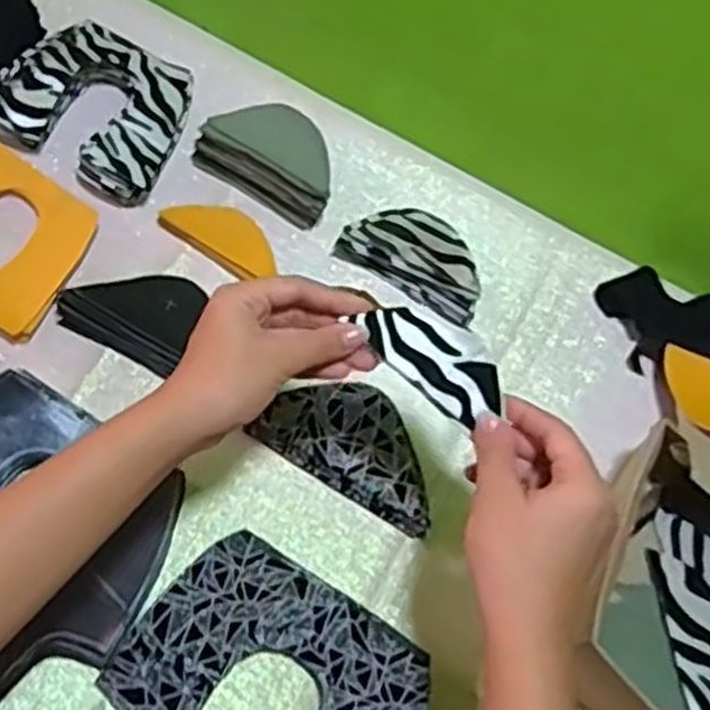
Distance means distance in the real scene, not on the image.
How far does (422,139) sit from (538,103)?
0.387 feet

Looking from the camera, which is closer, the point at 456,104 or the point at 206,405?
the point at 206,405

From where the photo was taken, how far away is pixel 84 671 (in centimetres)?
55.6

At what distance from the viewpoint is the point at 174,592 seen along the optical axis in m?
0.559

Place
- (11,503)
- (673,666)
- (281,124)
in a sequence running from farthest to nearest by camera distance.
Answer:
(281,124) > (673,666) > (11,503)

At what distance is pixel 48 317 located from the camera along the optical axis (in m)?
0.633

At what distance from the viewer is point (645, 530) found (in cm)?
63.2

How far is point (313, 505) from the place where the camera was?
0.631 meters

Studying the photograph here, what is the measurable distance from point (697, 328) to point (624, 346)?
5.9cm

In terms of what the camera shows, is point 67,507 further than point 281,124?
No

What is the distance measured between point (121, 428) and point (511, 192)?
1.505 ft

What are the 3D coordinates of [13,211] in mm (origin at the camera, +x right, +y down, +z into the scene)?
(-283, -120, 658)

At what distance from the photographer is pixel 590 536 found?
434 millimetres

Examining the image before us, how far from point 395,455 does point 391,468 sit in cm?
1.1

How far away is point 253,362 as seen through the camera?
444 mm

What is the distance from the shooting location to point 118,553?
1.847 feet

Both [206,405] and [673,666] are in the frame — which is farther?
[673,666]

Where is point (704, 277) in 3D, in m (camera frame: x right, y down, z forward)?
(0.264, -0.065, 0.740)

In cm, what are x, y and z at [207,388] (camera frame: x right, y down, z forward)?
(-7.7, 1.7, 43.4)

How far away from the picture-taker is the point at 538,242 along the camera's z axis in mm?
757

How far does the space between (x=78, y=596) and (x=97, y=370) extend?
17.2 cm

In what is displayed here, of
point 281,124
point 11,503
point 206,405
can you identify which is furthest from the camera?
point 281,124

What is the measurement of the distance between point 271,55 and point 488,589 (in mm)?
536
